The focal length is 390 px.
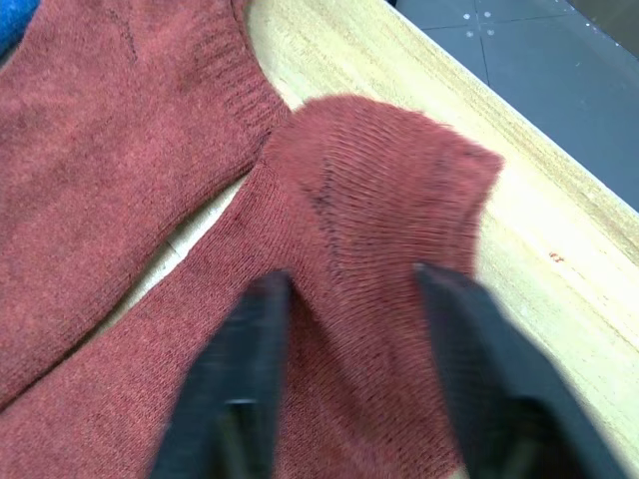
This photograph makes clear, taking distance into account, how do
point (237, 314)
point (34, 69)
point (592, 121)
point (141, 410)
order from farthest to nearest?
point (592, 121), point (34, 69), point (141, 410), point (237, 314)

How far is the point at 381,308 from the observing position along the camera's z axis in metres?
0.100

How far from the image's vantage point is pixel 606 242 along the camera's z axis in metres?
0.110

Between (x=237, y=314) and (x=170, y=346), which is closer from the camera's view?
(x=237, y=314)

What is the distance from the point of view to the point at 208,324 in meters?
0.103

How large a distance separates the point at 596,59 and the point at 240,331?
1.010 metres

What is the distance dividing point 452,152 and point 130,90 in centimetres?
9.7

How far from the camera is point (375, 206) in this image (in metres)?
0.103

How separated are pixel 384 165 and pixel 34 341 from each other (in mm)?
105

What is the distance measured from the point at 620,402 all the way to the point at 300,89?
4.98 inches

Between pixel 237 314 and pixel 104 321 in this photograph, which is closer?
pixel 237 314

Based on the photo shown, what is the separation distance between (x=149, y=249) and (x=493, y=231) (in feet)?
0.322

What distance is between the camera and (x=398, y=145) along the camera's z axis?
0.348 ft

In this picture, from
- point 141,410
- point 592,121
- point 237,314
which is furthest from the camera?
point 592,121

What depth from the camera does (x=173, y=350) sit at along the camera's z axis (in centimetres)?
10.2

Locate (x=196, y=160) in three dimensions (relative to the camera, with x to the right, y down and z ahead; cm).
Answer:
(-3.6, -2.2, 11.3)

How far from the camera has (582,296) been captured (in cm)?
10.8

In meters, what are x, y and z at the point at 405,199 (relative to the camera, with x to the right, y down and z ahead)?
(0.023, -0.010, 0.104)

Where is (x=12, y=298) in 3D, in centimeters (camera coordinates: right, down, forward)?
(-8.4, 1.7, 10.5)

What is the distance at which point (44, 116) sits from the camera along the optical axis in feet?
0.385

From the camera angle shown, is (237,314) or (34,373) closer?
(237,314)

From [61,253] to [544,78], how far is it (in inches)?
36.63

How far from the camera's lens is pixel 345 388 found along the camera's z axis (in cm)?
9.7
